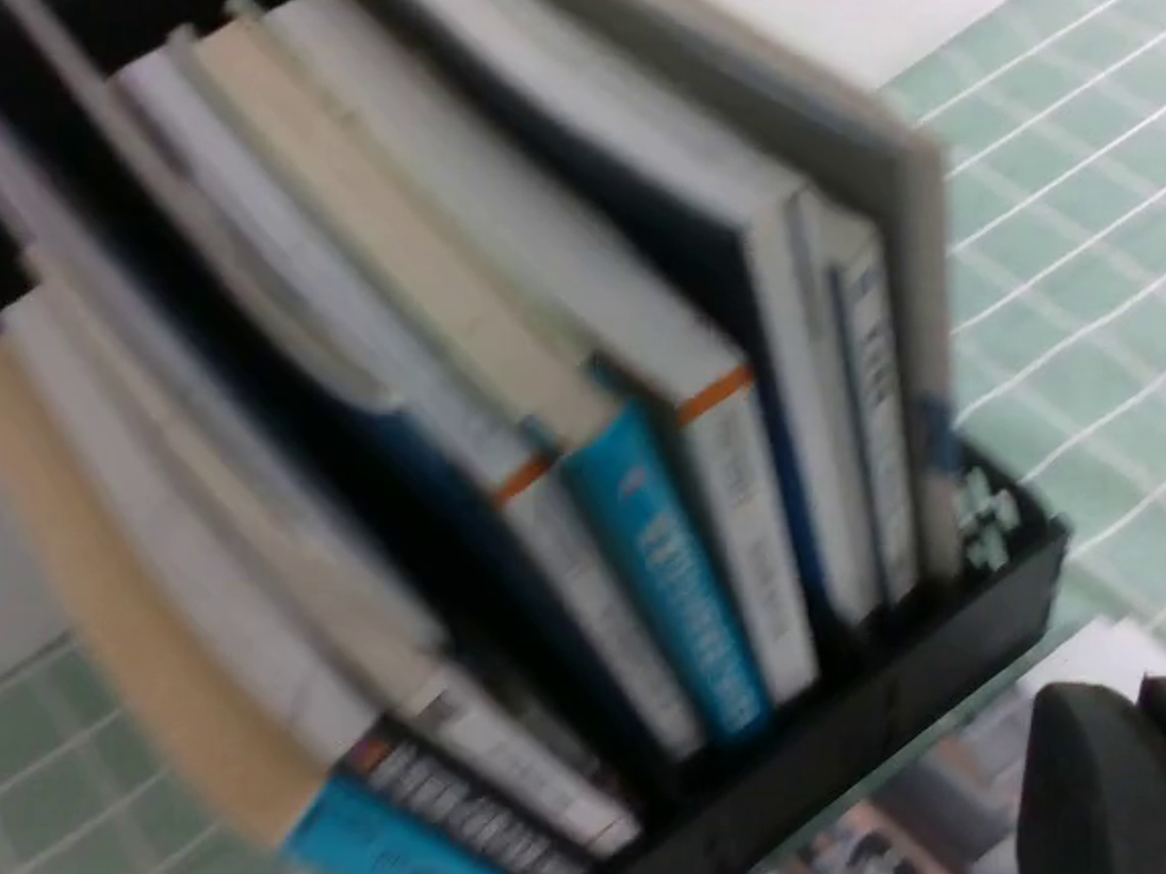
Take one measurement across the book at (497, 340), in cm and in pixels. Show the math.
True size ≈ 24.2 cm
Opposite edges: (246, 14), (761, 682)
Size in pixels = √((761 − 246)² + (682 − 14)²) = 843 px
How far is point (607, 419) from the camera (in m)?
0.252
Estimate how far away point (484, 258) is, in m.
0.273
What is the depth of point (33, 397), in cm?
30.6
